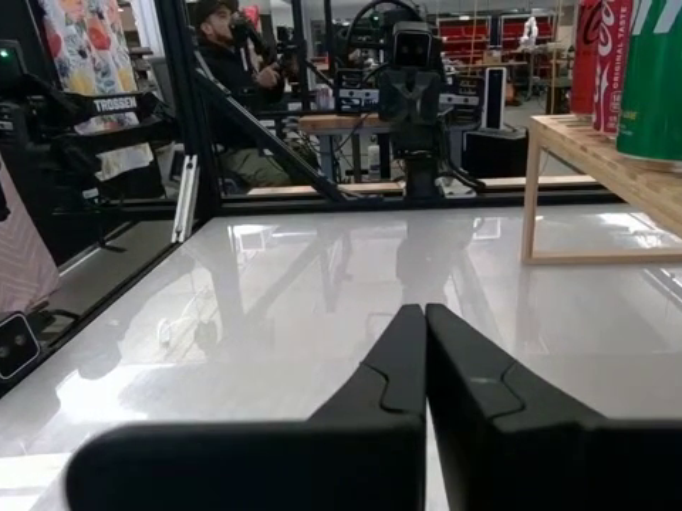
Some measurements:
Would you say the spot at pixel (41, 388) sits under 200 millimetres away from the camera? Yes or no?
no
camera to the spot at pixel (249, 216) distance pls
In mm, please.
796 millimetres
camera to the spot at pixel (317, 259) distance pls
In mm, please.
597 millimetres
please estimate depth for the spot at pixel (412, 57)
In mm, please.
548 millimetres
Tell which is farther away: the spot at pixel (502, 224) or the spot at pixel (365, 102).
the spot at pixel (502, 224)
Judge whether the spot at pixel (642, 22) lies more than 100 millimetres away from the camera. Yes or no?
yes
